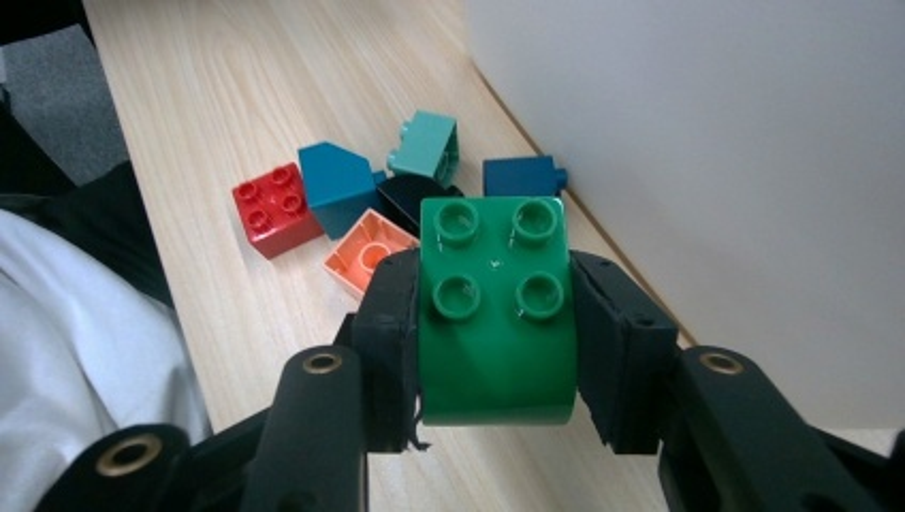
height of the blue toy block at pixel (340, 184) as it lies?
Its top is 1.2 in up.

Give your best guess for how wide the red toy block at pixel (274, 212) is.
Approximately 1.1 in.

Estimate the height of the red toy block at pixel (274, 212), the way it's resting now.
It stands 0.9 in high.

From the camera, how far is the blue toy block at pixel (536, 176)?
7.4 in, roughly.

